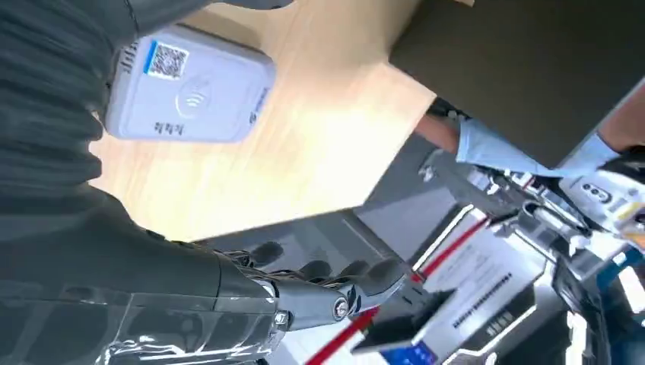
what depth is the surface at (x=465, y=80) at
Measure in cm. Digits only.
33.4
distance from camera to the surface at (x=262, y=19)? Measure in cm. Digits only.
27.6
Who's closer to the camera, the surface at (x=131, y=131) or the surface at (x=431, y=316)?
surface at (x=131, y=131)
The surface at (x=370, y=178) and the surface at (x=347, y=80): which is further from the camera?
surface at (x=370, y=178)
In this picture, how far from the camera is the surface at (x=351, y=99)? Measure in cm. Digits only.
44.1
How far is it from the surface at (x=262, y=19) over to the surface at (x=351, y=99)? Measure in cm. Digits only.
18.9
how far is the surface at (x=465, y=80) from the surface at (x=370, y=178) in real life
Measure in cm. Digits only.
34.6
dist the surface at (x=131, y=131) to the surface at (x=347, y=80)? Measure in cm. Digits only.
26.1
